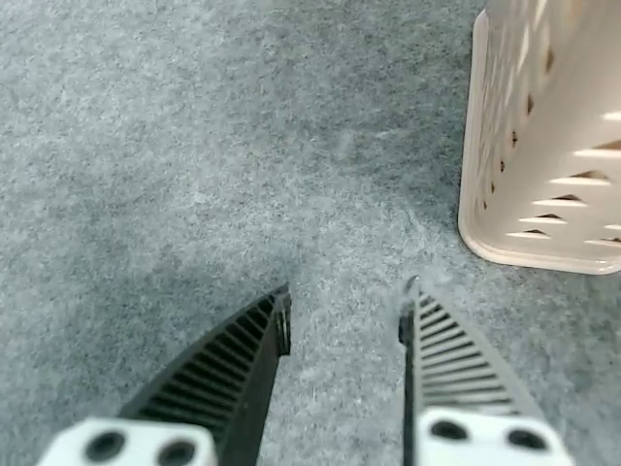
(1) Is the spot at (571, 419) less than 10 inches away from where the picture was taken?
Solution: Yes.
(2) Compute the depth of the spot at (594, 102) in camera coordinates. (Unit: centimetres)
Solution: Roughly 9.1 centimetres.
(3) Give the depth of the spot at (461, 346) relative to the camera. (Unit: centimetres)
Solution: Roughly 9.5 centimetres.
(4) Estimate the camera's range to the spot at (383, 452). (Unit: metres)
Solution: Roughly 0.171 metres.
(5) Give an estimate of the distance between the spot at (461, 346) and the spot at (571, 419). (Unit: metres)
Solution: Roughly 0.105 metres.
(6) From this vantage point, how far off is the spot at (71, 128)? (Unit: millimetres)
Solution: Roughly 256 millimetres.
